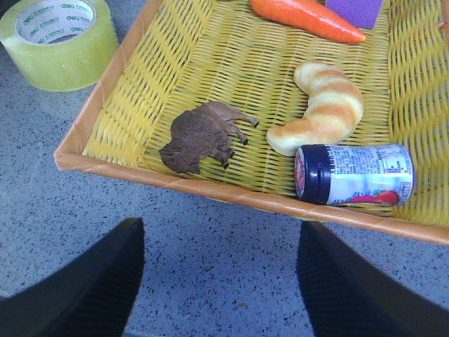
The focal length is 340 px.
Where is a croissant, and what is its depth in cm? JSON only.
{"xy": [334, 112], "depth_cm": 29.6}
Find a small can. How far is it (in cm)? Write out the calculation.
Location: (334, 175)
Opposite edges: (354, 146), (354, 202)
Apparent size = 202 - 146 = 56 px
Real size ≈ 4.3 cm
Depth = focal length × real size / apparent size = 340 × 4.3 / 56 = 26.1 cm
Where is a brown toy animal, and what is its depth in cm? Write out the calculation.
Location: (200, 130)
Opposite edges: (173, 121), (233, 155)
Apparent size = √((233 - 173)² + (155 - 121)²) = 69 px
Real size ≈ 6.0 cm
Depth = focal length × real size / apparent size = 340 × 6.0 / 69 = 29.6 cm
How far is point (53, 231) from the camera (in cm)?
28.1
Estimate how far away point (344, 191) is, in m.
0.256
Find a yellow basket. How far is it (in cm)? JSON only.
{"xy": [189, 53], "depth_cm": 37.3}
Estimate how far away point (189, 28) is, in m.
0.372
